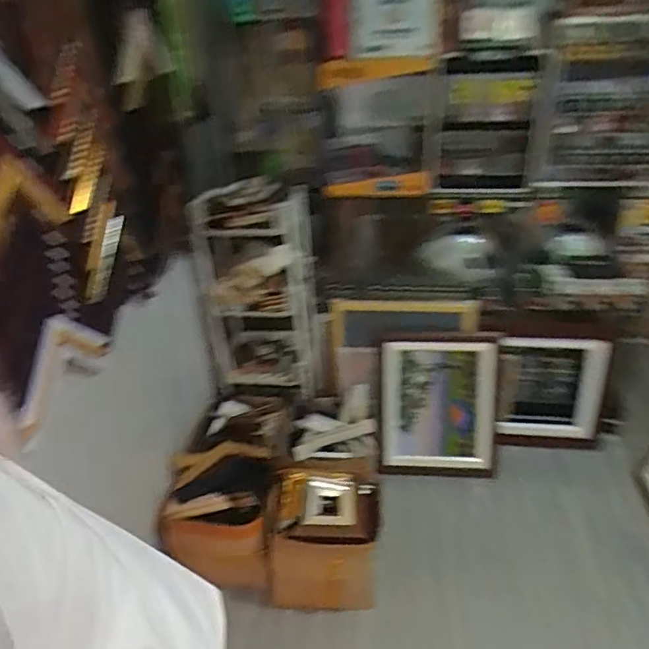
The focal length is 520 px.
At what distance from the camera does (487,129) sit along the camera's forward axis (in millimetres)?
1669

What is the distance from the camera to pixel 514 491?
71.75 inches

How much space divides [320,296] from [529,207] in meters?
0.798

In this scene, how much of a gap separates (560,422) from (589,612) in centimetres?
66.4

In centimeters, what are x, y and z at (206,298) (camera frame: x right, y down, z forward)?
(-38.5, -8.5, 170.1)

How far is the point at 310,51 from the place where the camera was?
206.4cm

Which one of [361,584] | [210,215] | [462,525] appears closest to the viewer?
[361,584]

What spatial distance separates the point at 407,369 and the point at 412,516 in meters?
0.496

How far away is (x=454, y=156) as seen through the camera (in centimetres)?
169.4

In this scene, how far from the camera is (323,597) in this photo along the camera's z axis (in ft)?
4.741

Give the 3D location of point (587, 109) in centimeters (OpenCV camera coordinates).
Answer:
(80.7, -66.0, 160.9)

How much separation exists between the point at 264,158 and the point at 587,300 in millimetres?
1245

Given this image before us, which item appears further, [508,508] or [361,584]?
[508,508]

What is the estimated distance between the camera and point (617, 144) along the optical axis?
163.3 cm

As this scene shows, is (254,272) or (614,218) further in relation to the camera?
(614,218)

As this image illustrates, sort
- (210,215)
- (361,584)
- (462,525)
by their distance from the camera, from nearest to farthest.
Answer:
(361,584), (210,215), (462,525)

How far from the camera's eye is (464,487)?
1841 millimetres

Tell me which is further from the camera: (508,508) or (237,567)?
(508,508)

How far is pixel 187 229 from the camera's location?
1595 mm

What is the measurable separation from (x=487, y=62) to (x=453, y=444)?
49.43 inches

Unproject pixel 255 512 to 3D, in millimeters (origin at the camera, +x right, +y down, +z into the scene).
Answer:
(-192, 524, 1457)

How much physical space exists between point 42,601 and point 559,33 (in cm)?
187.3

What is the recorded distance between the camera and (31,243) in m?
0.927
